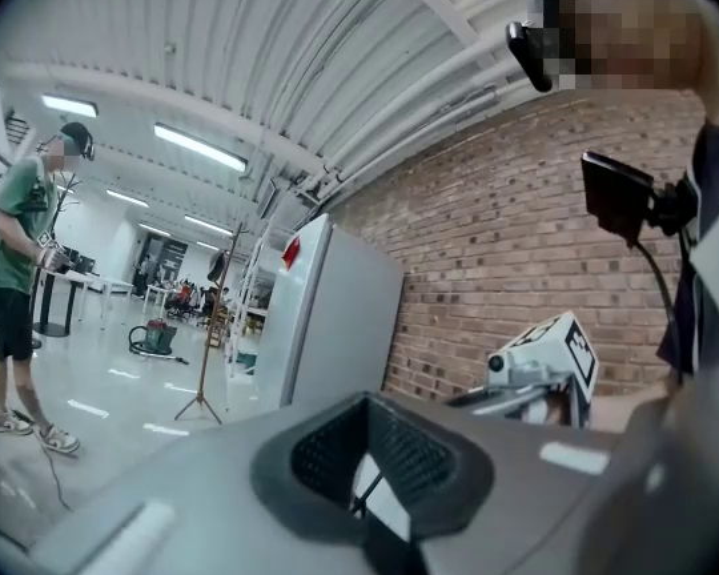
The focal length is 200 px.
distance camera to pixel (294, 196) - 2.5 metres
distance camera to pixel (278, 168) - 2.4 metres
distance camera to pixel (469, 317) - 0.8 metres
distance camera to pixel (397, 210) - 1.4 metres
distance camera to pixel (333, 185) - 2.0 metres
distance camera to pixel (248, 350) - 1.8 metres
